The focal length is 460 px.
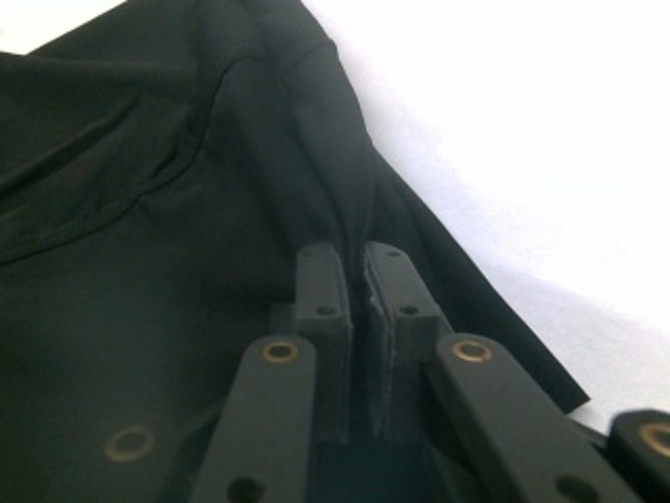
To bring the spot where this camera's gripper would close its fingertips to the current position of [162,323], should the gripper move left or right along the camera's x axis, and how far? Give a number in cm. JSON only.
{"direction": "left", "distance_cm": 5.5}

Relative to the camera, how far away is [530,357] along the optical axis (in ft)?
0.381

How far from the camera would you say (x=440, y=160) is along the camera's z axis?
16.6 cm

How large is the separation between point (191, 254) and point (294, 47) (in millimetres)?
92

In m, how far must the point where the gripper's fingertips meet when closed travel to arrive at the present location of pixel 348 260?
0.014

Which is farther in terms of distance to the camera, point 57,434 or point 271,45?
point 271,45

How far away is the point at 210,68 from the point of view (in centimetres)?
18.1

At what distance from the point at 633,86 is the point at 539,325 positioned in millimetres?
100

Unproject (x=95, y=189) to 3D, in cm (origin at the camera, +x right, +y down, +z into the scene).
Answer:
(-9.7, -2.5, 17.8)

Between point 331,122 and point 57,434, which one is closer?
point 57,434

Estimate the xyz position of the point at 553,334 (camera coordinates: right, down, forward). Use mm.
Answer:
(62, 23, 132)

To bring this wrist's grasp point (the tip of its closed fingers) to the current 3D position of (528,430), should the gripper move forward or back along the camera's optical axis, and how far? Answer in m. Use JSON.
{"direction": "back", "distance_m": 0.058}

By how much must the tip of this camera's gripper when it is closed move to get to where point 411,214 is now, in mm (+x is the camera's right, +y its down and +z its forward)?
(22, -18, 30)

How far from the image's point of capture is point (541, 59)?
0.593ft

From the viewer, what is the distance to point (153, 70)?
0.631 feet

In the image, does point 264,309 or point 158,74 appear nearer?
point 264,309

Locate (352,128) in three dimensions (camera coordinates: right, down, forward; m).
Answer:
(0.006, -0.042, 0.155)

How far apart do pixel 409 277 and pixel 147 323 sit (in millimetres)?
90

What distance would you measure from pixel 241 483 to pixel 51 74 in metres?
0.223

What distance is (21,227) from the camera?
17.3 centimetres

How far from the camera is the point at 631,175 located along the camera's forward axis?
0.502ft

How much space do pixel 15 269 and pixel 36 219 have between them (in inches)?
0.89

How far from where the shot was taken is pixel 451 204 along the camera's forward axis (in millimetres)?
157

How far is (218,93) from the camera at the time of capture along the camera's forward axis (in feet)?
0.570

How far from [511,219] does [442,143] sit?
0.039m
